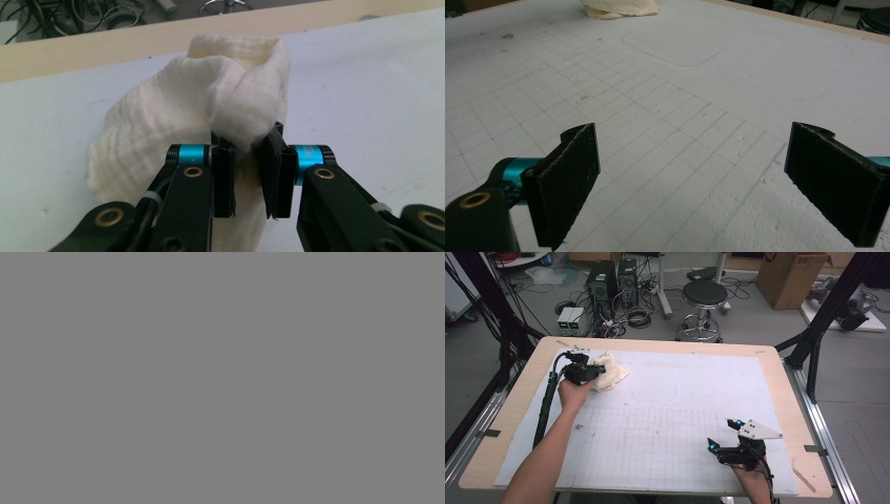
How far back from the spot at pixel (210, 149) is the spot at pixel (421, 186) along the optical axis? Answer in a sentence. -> In this image, the spot at pixel (421, 186) is behind the spot at pixel (210, 149) by roughly 0.101 m.
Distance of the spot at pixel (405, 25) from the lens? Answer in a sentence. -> The image puts the spot at pixel (405, 25) at a depth of 0.333 m.
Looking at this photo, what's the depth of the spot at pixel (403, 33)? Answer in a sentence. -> The z-distance from the camera to the spot at pixel (403, 33) is 0.321 m.
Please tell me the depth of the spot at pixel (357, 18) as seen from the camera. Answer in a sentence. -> The image puts the spot at pixel (357, 18) at a depth of 0.349 m.
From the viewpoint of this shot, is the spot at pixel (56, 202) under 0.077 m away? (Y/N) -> N
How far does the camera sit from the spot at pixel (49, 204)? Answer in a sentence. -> In this image, the depth of the spot at pixel (49, 204) is roughly 0.156 m.
